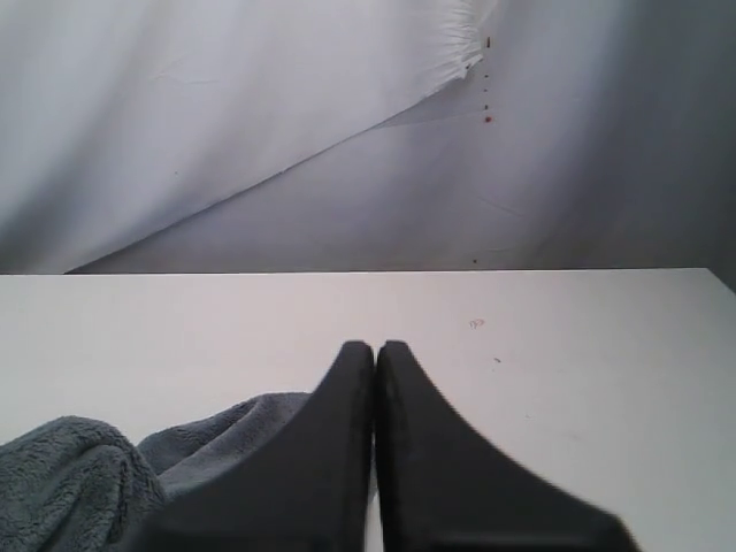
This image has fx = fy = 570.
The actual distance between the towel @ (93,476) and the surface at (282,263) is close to 782 mm.
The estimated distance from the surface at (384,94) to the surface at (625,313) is 474 mm.
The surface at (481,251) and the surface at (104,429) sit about 778 mm from each other.
